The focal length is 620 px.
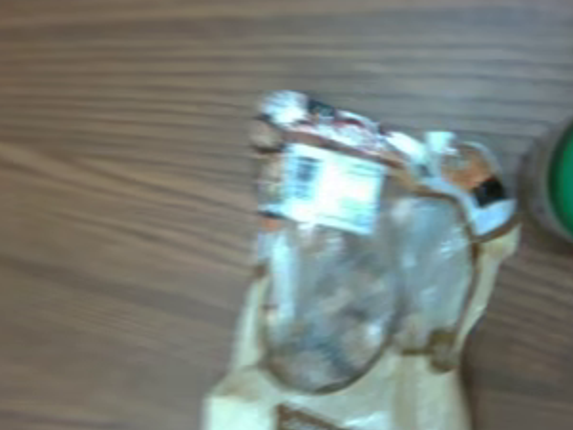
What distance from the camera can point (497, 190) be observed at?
30.8 cm

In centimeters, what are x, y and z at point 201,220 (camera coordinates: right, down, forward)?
(-5.2, 0.4, 37.2)

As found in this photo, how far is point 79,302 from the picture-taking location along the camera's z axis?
0.391 meters

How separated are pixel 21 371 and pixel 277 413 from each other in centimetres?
18.3

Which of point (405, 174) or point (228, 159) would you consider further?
point (228, 159)

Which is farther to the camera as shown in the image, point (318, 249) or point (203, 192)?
point (203, 192)

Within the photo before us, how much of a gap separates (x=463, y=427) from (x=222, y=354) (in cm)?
14.3

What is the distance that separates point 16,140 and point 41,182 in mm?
32

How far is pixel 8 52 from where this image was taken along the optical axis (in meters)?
0.392

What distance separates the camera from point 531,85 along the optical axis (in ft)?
1.096

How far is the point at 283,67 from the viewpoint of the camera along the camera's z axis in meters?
0.359

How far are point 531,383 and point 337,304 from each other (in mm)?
116

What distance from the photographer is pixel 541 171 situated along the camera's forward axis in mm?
284

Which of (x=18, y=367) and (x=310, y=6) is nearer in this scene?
(x=310, y=6)

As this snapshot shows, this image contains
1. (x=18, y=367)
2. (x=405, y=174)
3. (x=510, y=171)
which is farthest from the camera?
(x=18, y=367)

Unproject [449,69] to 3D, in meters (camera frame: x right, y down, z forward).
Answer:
(0.087, -0.077, 0.341)

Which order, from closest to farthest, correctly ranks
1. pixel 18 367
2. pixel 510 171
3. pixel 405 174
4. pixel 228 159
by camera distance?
pixel 405 174 < pixel 510 171 < pixel 228 159 < pixel 18 367

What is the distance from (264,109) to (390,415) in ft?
0.599

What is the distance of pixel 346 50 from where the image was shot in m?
0.352

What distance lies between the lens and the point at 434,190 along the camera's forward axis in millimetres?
311

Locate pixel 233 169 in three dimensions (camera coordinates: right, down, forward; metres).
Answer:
(-0.031, -0.027, 0.367)

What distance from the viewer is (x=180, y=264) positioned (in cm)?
37.6

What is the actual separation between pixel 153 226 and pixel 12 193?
101 mm
